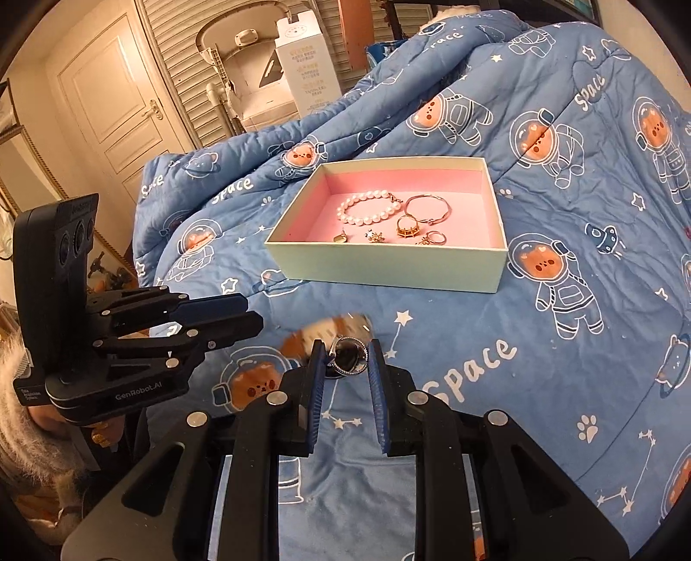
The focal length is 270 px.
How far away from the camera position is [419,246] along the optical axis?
181 mm

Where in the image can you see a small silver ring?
(350, 360)

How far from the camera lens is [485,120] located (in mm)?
249

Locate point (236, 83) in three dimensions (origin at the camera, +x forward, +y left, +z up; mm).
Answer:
(979, 538, 971)

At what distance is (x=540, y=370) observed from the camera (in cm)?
13.9

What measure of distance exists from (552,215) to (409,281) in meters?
0.197

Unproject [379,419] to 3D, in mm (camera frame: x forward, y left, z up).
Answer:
(79, -12, -47)

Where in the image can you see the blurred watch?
[328, 332]

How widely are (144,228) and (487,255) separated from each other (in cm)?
47.3

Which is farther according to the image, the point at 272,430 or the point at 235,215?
the point at 235,215

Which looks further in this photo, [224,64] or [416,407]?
[224,64]

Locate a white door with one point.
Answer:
(117, 108)

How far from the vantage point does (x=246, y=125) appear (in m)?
1.034

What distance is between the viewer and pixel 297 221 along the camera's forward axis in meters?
0.273

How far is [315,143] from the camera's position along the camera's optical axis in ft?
1.177

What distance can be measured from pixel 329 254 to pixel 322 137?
9.23 inches

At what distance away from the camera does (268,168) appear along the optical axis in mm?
361

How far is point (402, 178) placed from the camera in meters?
0.297

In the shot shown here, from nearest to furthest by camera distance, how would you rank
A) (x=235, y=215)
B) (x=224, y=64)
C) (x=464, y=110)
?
(x=464, y=110) < (x=235, y=215) < (x=224, y=64)

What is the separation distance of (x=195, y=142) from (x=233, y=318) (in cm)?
154.5
